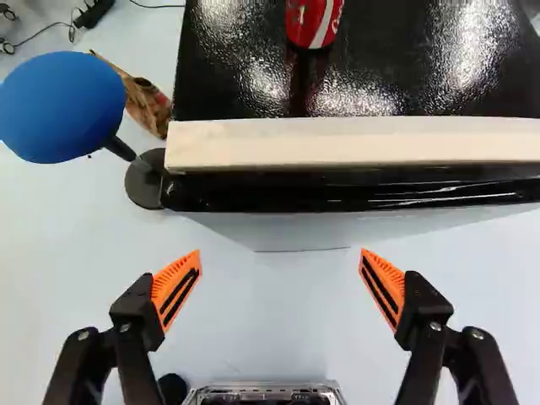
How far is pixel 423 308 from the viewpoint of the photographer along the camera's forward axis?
11.2 centimetres

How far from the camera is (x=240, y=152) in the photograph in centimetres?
19.0

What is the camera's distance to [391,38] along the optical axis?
23.2 cm

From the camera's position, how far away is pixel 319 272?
93.5cm

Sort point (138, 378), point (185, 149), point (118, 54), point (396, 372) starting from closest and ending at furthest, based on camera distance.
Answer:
point (138, 378) < point (185, 149) < point (396, 372) < point (118, 54)

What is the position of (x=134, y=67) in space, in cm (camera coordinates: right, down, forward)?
(-88.5, -88.9, 122.0)

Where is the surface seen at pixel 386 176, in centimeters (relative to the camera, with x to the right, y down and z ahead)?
(10.3, -3.3, 19.2)

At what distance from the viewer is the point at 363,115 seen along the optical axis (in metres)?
0.205

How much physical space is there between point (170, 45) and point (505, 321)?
237.5 centimetres

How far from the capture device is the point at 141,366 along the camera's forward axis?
8.7cm

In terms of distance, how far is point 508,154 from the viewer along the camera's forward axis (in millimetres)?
195

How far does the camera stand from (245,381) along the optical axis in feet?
2.647

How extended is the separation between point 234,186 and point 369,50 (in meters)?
0.220

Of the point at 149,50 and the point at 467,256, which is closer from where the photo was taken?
the point at 467,256

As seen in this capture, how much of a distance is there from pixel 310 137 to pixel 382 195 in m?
0.090

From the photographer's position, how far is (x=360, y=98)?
21.0 cm

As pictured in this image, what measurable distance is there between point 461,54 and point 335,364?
1.031m

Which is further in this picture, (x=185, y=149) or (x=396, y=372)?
(x=396, y=372)

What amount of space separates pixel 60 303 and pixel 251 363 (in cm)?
89.5

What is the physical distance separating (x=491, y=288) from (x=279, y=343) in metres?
1.029

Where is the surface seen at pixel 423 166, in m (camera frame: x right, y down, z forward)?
(0.141, -0.043, 0.195)

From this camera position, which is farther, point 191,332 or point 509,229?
point 509,229

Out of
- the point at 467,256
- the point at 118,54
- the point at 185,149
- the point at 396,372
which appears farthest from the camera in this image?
the point at 118,54
